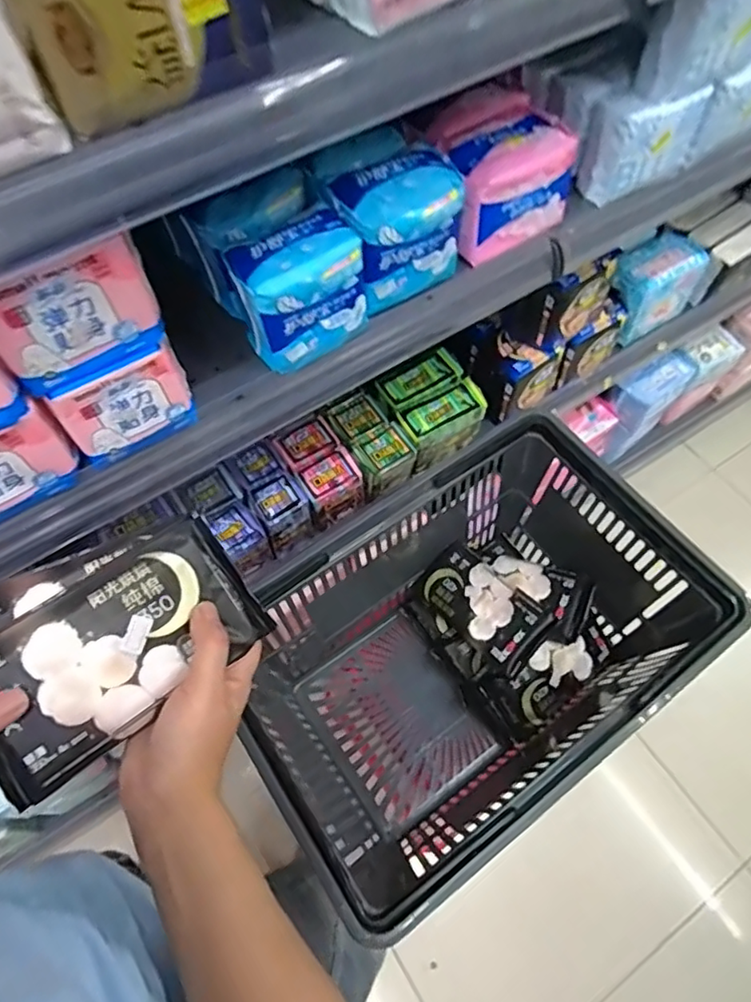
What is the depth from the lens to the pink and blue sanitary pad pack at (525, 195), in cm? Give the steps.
Opposite edges: (572, 134), (468, 264)
True size parallel to the image plane ≈ 16.0 cm
Size in pixels = √((572 − 468)² + (264 − 134)²) = 166 px
Focal length ≈ 580 px
Depth = focal length × true size / size in pixels = 580 × 16.0 / 166 = 55.9 cm
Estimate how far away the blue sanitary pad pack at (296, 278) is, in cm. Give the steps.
Opposite edges: (244, 315), (363, 256)
True size parallel to the image plane ≈ 11.6 cm
Size in pixels = √((363 − 244)² + (315 − 256)²) = 133 px
Depth = focal length × true size / size in pixels = 580 × 11.6 / 133 = 50.6 cm
